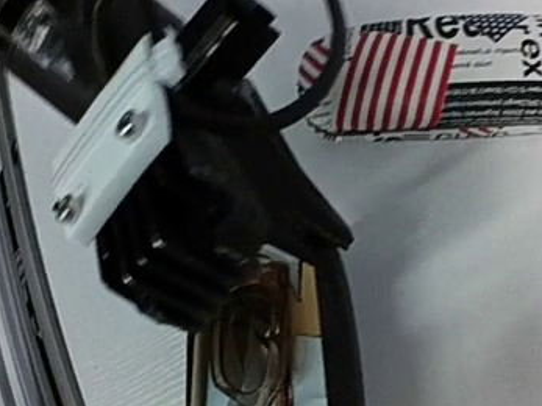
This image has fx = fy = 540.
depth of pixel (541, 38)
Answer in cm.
around 23.7 centimeters
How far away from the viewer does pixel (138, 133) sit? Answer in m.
around 0.109 meters
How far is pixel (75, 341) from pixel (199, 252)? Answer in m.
around 0.245 meters
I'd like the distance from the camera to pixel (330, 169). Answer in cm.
around 29.4 centimeters
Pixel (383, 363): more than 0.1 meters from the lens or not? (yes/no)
yes
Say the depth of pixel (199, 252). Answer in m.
around 0.103 meters
